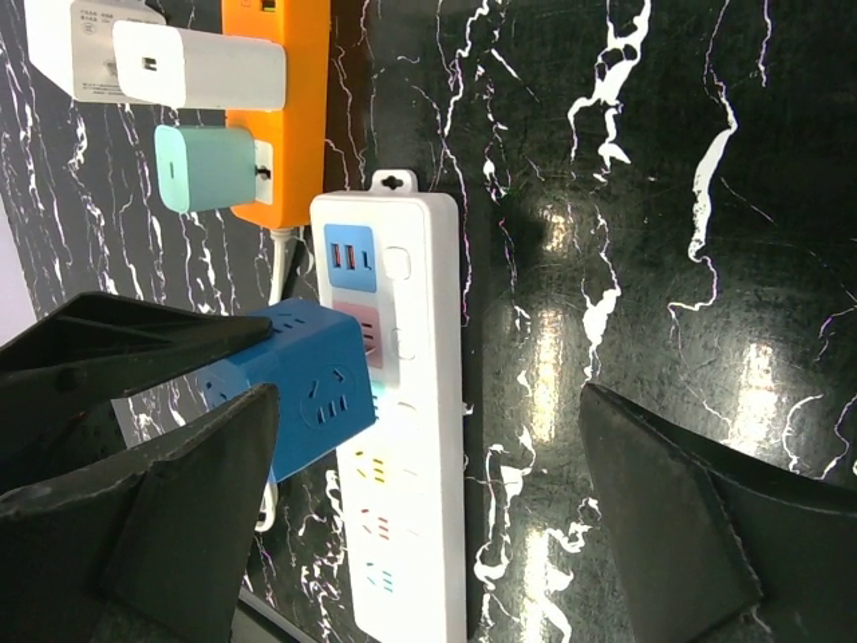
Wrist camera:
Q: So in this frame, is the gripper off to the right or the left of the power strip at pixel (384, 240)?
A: right
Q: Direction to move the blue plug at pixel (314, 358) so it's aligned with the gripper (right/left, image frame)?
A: right
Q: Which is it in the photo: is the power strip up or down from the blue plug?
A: up
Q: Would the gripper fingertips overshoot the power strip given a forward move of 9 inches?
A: yes
